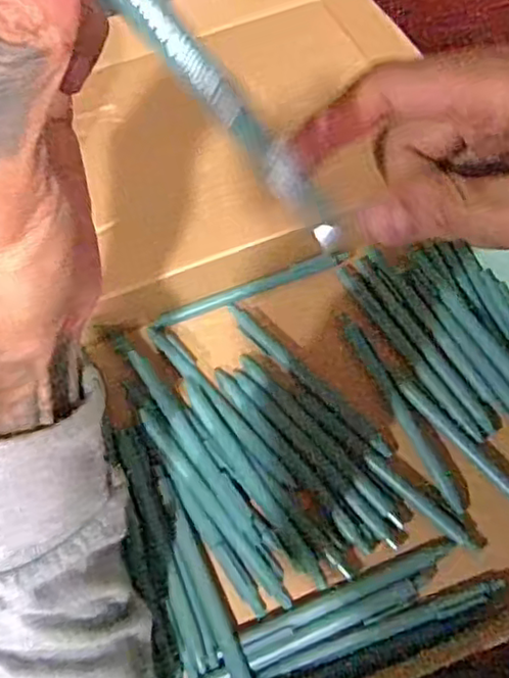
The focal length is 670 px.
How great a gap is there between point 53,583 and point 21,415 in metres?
0.063

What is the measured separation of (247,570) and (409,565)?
0.094 meters

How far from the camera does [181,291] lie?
1.495 feet

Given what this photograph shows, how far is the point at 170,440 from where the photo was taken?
430 millimetres

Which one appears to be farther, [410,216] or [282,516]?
[282,516]

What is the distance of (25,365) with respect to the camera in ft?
0.614

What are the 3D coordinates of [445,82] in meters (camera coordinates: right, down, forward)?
(0.060, -0.081, 0.203)

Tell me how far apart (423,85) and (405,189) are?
0.113 feet

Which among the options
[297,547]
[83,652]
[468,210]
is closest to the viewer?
[468,210]

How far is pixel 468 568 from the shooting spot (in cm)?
40.1

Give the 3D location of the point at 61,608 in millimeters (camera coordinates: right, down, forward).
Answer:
(-65, 91, 240)

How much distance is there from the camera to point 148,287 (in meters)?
0.447

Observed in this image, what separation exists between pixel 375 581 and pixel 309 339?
0.156 metres

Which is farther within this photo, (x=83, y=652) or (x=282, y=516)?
(x=282, y=516)

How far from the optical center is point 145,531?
41.5cm

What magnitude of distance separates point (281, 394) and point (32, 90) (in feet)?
1.075

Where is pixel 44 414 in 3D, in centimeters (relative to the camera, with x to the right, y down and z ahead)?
(-6.5, 2.2, 21.2)

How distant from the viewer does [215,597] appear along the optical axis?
397 mm

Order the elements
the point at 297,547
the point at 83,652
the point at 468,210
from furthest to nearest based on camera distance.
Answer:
the point at 297,547 → the point at 83,652 → the point at 468,210

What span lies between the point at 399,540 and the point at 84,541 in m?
0.228

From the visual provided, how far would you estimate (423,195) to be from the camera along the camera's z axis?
0.221 metres

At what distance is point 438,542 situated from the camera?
1.339 feet
